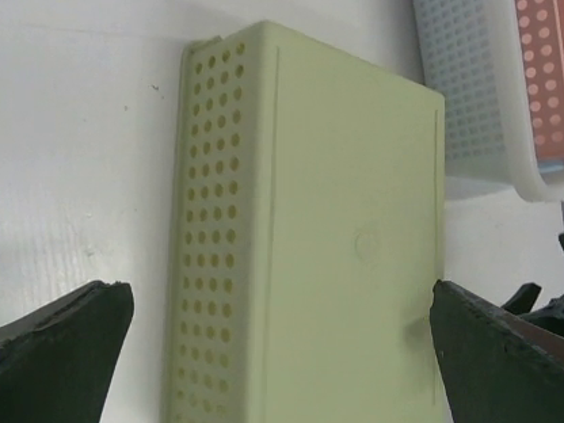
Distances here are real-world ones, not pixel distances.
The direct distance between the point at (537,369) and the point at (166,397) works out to 0.306 m.
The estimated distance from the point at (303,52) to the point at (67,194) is 0.168 m.
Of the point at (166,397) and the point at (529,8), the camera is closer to the point at (166,397).
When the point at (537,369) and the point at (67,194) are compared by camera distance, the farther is the point at (67,194).
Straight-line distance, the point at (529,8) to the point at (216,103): 0.304 m.
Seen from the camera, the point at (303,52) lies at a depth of 0.328 m.
